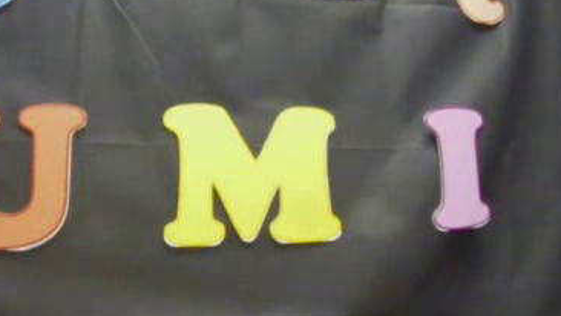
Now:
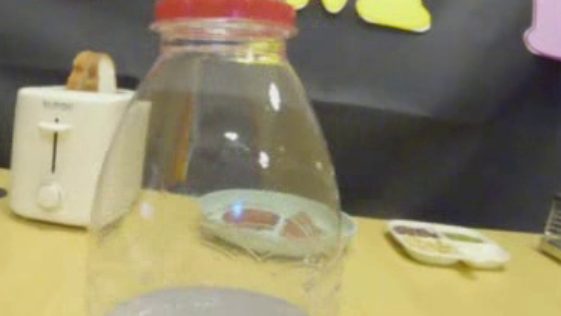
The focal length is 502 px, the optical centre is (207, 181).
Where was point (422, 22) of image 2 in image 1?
[333, 230]
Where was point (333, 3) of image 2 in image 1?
[248, 233]
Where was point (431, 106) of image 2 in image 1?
[348, 305]
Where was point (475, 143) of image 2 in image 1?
out of view
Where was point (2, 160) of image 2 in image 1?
out of view
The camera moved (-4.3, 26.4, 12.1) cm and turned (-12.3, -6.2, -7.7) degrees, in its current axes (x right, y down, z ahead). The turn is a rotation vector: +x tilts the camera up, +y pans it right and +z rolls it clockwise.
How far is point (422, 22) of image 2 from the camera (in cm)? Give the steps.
In image 1: (333, 230)
Lens distortion: too large to triangulate
Depth ≈ 78.4 cm
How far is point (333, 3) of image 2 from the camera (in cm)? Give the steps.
In image 1: (248, 233)
Lens distortion: too large to triangulate
Depth ≈ 77.5 cm
